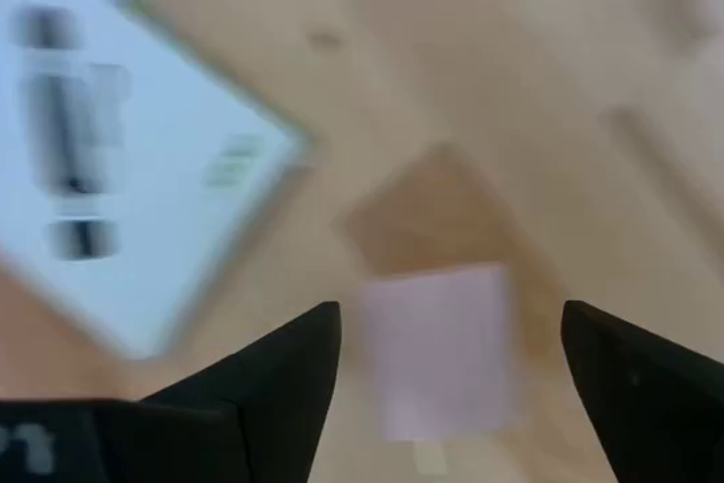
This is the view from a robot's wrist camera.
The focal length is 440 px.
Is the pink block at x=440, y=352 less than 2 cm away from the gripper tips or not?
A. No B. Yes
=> A. No
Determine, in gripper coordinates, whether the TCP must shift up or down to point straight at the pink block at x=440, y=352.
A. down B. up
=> A. down
